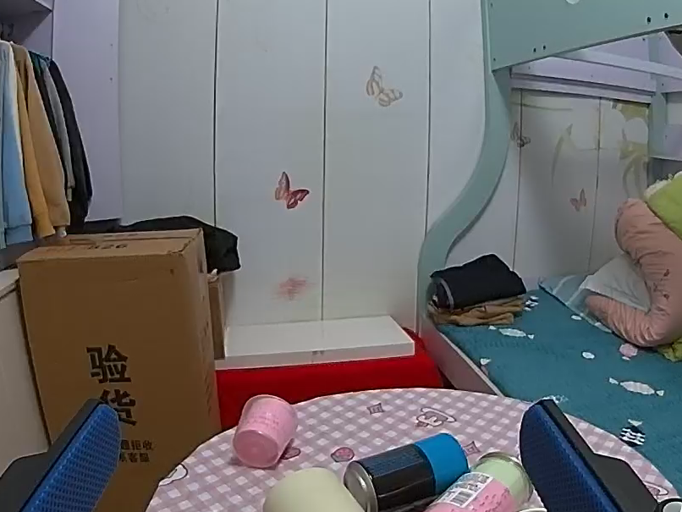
Q: which direction does the cardboard box at <125, 358> need to be dragged to reach the red step at <328, 379>, right or left?
A: right
Q: in this photo, which way does the pink cup at <265, 430> have to slide to end up at the cardboard box at <125, 358>: right or left?
A: left
Q: Is the pink cup at <265, 430> narrow enough for fingers limited to a 40 millimeters opening? True or false?
A: false
Q: If a person carried the red step at <328, 379> to the pink cup at <265, 430>, would they be moving it farther from the camera or closer to the camera?
A: closer
